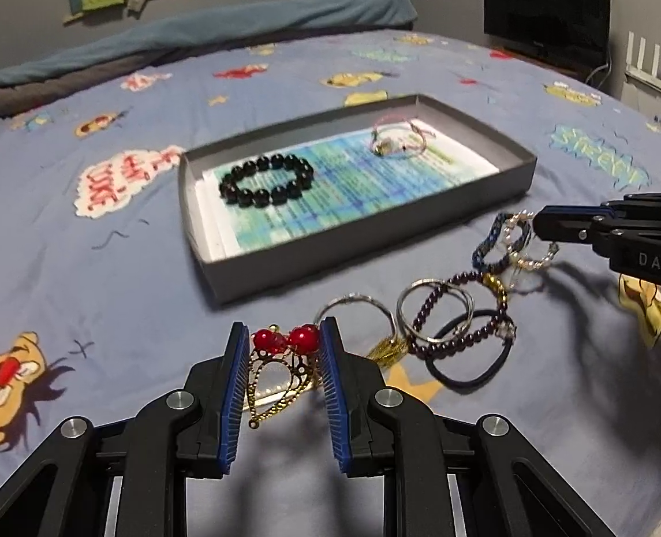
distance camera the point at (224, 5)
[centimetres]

171.5 cm

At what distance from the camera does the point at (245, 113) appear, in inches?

19.0 in

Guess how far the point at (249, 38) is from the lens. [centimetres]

97.6 cm

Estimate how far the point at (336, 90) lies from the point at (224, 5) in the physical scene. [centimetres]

190.9 cm

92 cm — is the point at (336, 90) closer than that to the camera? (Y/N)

Y

